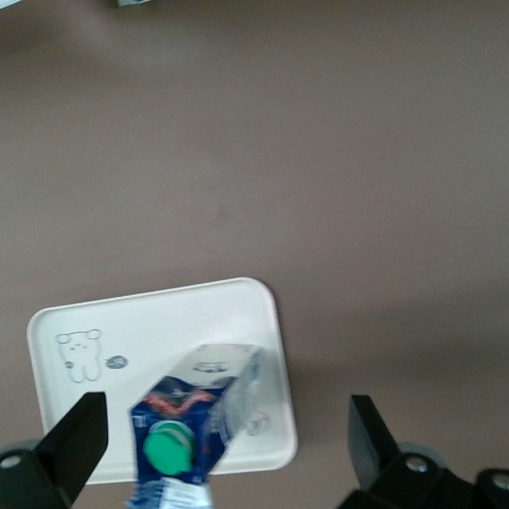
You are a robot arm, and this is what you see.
[request] How far sideways must you move the gripper to be aligned with the green cap at (x=170, y=440), in centimeters? A rough figure will do. Positive means right.
[reply] -5
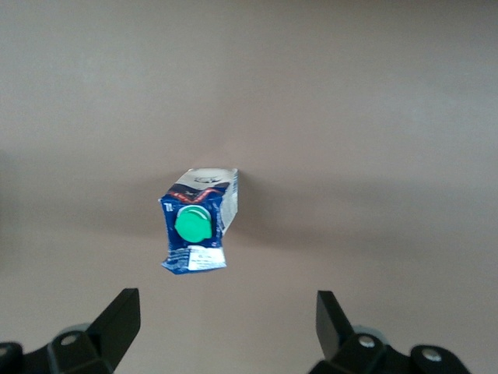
[request] How far sideways must you move the gripper to be aligned with the green cap at (x=192, y=225), in centimeters? A rough figure will do. Positive means right.
[reply] -4
